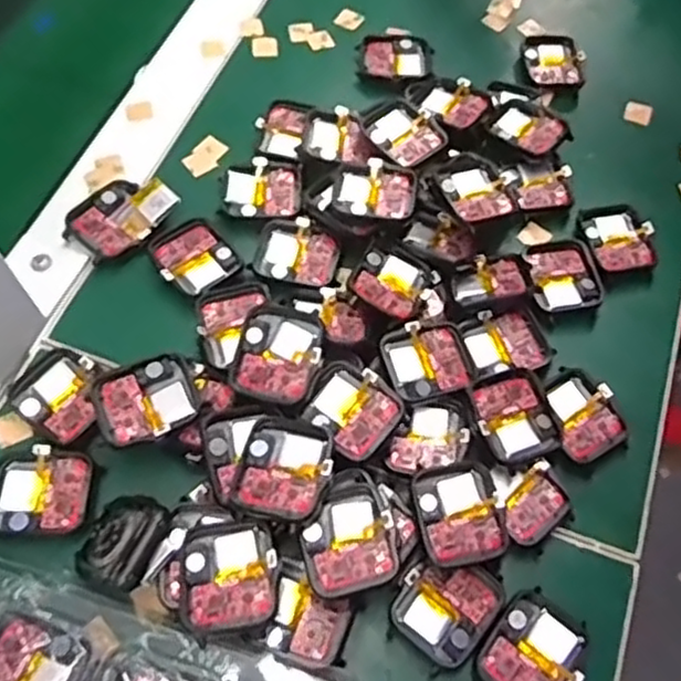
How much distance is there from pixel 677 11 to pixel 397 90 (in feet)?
0.73

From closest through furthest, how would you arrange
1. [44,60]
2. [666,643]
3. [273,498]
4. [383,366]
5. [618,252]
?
[273,498], [383,366], [618,252], [666,643], [44,60]

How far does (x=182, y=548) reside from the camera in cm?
29.2

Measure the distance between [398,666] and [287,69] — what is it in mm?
344

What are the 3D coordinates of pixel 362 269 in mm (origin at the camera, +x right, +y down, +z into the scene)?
(11, -35, 358)

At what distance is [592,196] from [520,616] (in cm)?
23.3

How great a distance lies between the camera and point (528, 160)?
405mm

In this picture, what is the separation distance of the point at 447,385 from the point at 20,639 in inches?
8.12

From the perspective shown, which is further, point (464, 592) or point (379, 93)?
point (379, 93)

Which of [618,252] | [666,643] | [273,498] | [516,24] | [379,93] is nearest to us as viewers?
[273,498]

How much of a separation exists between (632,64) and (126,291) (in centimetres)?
34.8

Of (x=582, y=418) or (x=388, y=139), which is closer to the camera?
(x=582, y=418)

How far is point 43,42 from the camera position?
5.030 ft

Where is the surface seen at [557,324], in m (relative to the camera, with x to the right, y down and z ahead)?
(0.111, -0.008, 0.366)

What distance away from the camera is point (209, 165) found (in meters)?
0.41

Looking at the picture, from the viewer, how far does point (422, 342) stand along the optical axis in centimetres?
34.9

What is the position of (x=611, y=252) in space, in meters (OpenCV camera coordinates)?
(0.146, -0.047, 0.386)

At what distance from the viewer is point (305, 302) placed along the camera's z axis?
355mm

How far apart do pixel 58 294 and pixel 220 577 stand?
0.564 feet

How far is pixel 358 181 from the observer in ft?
1.25

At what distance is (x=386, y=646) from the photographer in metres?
0.30

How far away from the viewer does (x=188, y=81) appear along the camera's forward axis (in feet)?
1.45

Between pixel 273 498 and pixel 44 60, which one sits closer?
pixel 273 498
